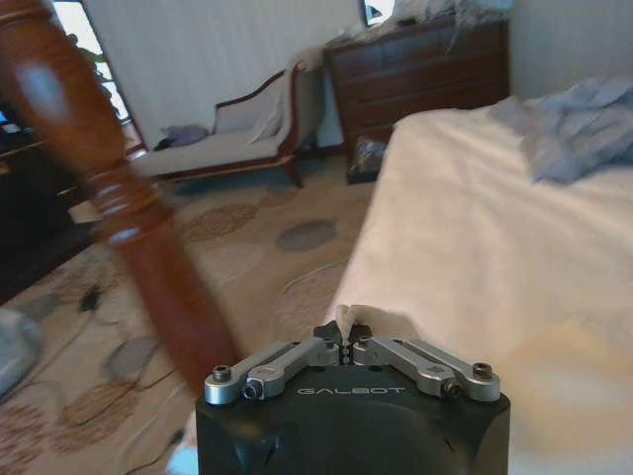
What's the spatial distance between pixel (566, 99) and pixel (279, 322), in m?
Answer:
1.18 m
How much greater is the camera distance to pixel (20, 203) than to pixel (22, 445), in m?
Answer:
1.27 m
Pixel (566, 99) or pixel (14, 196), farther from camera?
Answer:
Pixel (14, 196)
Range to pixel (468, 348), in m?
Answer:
0.42 m
